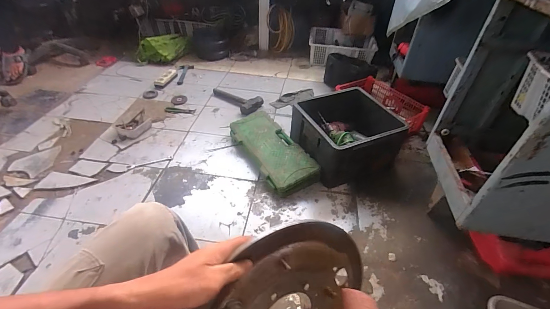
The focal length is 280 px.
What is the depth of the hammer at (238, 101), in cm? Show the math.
Edges: (213, 94), (263, 103)
Real size across the line of sight ~ 30.2 cm
Size in pixels = sqrt((263 - 213)**2 + (103 - 94)**2) = 51 px
Distance from the camera = focal length * real size / size in pixels = 280 * 30.2 / 51 = 165.8 cm
